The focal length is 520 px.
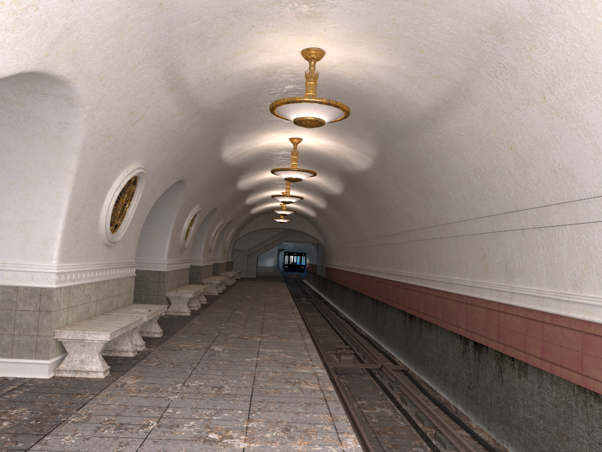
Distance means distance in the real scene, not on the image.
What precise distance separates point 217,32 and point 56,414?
3.98 metres

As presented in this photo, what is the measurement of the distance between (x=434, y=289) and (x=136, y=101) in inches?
269

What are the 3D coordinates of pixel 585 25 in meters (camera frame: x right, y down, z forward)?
(2.16, -1.52, 3.95)

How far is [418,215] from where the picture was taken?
35.0ft

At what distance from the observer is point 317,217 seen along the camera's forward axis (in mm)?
25859

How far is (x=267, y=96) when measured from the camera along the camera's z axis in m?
8.21

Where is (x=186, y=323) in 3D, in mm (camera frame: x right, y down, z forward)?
(-2310, 1955, 10478)

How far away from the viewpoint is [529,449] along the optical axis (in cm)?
648

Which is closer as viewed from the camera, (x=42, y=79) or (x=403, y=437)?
(x=42, y=79)

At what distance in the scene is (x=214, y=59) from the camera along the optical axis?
6.14 meters

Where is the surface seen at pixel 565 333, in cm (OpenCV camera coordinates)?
(288, 117, 567)

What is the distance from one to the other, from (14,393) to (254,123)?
6.09m

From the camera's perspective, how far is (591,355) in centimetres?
520

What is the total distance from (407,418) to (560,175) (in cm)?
501

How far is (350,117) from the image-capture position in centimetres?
899

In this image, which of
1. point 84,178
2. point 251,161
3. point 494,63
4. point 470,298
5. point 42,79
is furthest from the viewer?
point 251,161

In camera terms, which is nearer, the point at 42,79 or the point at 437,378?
the point at 42,79

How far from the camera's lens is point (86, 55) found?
14.5 ft

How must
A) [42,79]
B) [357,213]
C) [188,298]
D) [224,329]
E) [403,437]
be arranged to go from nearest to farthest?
[42,79] < [403,437] < [224,329] < [188,298] < [357,213]

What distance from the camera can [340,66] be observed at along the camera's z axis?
6888 mm

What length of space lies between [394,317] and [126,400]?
988cm

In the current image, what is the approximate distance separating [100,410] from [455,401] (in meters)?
6.47
